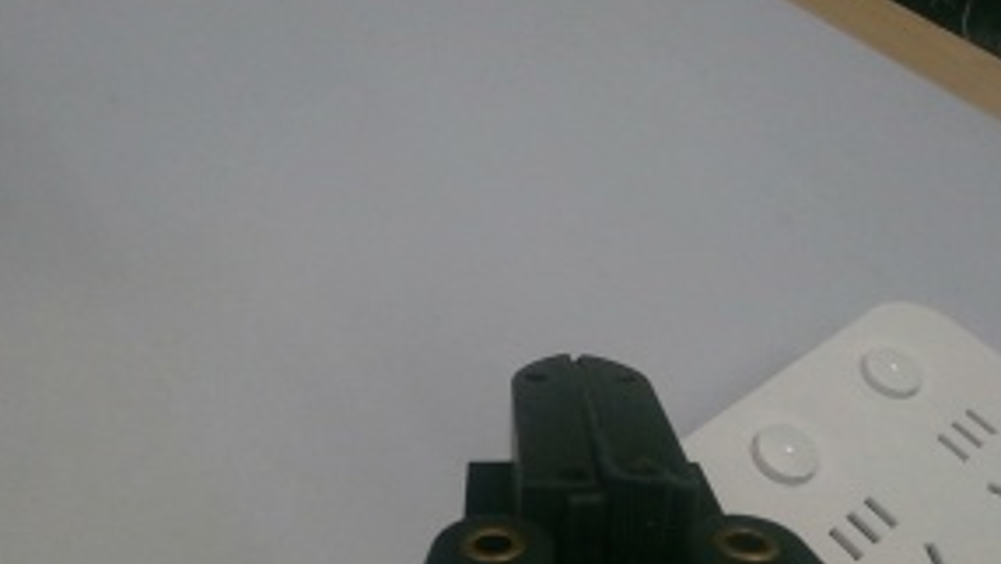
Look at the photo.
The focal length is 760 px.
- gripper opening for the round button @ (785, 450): 1.5 cm.
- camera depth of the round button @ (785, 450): 17.3 cm.
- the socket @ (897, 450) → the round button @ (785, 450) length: 2.8 cm.
